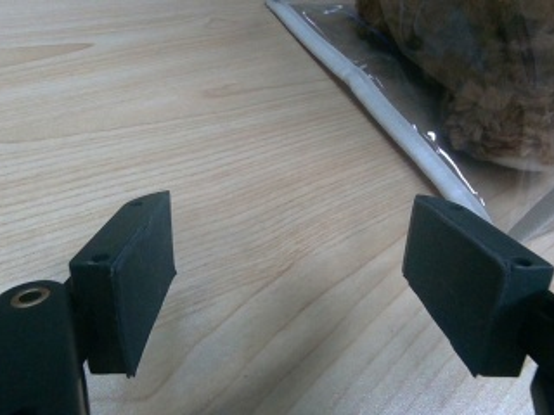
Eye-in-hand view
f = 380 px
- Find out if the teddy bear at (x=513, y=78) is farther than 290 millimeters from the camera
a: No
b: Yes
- a: No
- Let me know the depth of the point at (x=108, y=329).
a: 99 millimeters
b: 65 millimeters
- b: 65 millimeters
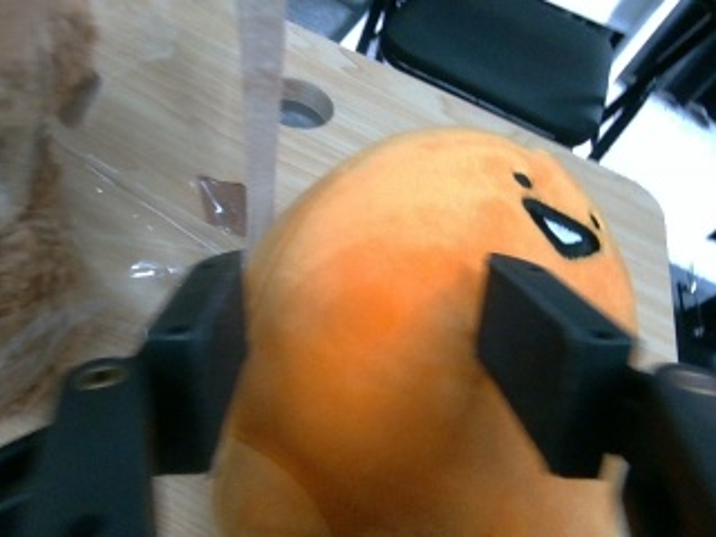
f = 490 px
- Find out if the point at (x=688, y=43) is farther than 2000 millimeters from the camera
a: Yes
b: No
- b: No
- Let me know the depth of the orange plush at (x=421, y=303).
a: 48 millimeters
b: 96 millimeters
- b: 96 millimeters
